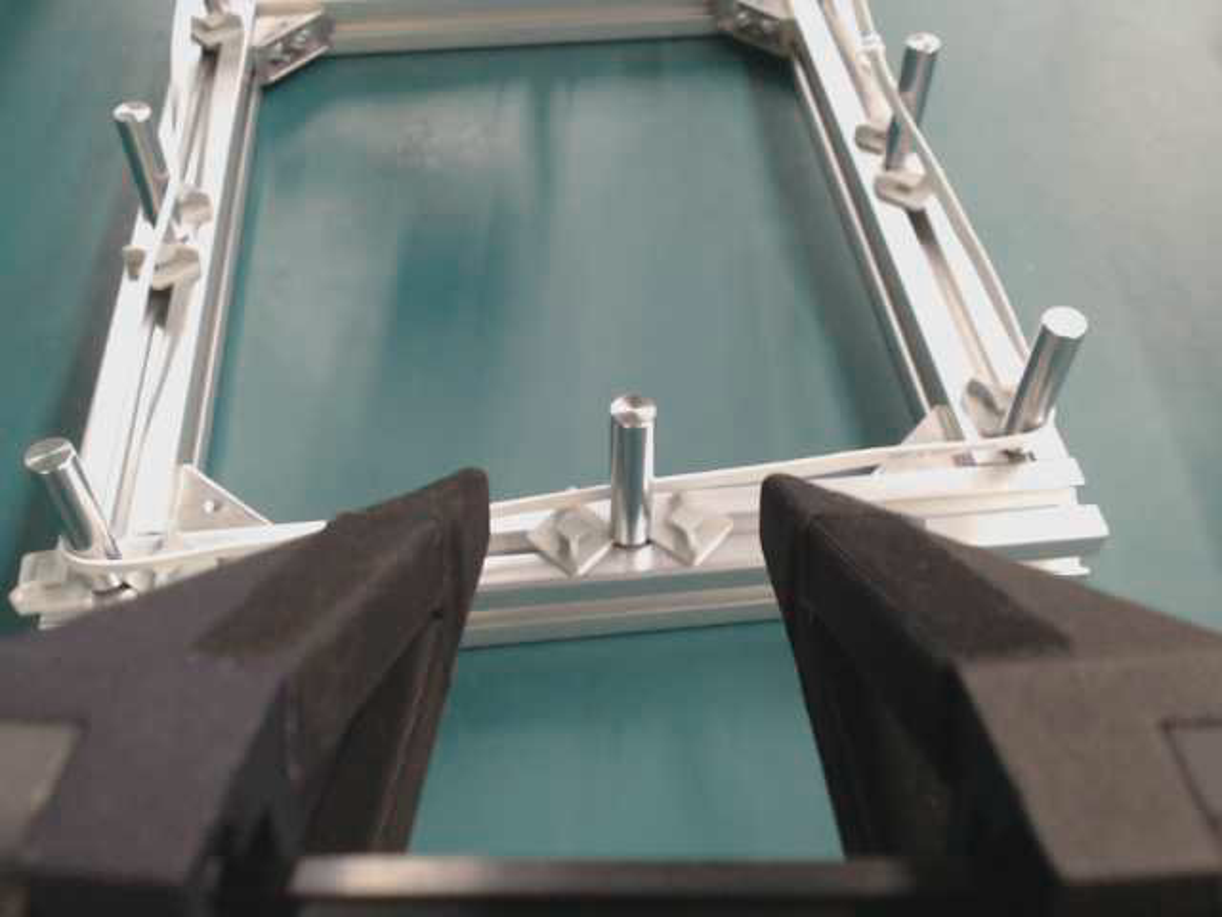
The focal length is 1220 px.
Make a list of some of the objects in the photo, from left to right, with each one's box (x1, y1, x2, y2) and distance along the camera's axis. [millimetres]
aluminum frame: [11, 0, 1107, 646]; 411 mm
metal cylindrical peg: [25, 437, 122, 588]; 300 mm
metal cylindrical peg: [113, 101, 168, 222]; 413 mm
white elastic cord: [162, 0, 206, 174]; 532 mm
metal corner bracket: [254, 4, 334, 86]; 565 mm
metal cylindrical peg: [609, 395, 657, 548]; 313 mm
white elastic cord: [855, 0, 1029, 355]; 529 mm
metal cylindrical peg: [884, 32, 941, 170]; 428 mm
metal cylindrical peg: [1002, 308, 1088, 436]; 332 mm

